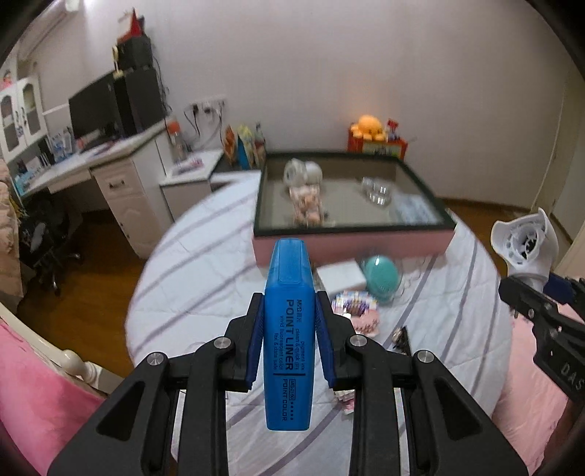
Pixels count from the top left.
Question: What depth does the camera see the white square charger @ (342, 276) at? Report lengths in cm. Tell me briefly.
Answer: Somewhere near 24.7cm.

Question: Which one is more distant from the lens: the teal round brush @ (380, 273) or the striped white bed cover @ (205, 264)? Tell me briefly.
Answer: It's the striped white bed cover.

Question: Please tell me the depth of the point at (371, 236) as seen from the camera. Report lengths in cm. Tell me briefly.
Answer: That's 25.8cm.

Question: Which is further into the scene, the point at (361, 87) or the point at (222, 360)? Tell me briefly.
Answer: The point at (361, 87), by depth.

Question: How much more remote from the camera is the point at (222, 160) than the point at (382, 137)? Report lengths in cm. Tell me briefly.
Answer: Roughly 19.0cm farther from the camera.

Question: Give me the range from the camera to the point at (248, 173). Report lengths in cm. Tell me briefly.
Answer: It's roughly 114.0cm from the lens.

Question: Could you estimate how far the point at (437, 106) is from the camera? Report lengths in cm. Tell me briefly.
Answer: 107.7cm, roughly.

